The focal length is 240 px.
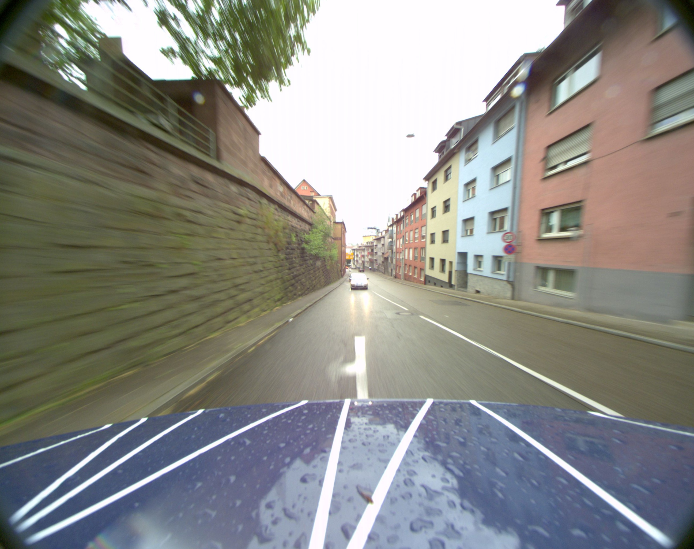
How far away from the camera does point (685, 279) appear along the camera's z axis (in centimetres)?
637

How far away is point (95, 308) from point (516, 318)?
11227 mm

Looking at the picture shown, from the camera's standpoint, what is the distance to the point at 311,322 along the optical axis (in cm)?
845

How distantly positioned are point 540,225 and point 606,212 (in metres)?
3.07

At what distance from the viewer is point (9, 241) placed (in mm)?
2646

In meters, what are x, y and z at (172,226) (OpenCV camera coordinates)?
(-3.72, -1.06, 5.15)

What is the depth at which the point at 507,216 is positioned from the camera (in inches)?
553

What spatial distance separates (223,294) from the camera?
6545 mm

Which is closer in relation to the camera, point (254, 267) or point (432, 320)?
point (432, 320)

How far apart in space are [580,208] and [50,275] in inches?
581

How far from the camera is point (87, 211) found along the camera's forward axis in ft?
11.4

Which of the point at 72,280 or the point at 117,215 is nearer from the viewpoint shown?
the point at 72,280

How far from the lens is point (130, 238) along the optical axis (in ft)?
13.4

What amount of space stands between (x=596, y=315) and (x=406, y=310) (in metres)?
6.58

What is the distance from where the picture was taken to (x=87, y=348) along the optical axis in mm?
3197

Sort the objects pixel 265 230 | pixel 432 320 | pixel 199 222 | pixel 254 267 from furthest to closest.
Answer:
pixel 265 230 → pixel 254 267 → pixel 432 320 → pixel 199 222

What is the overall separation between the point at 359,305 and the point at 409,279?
29.7 m

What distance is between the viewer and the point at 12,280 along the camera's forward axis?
2.62 m

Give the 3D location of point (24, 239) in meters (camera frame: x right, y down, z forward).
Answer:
(-3.70, -0.43, 2.78)

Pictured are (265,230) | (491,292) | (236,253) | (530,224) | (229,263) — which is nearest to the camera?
(229,263)

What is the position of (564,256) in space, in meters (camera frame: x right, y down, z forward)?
(8.89, -0.85, 10.02)

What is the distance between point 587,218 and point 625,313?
140 inches

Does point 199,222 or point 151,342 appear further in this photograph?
point 199,222
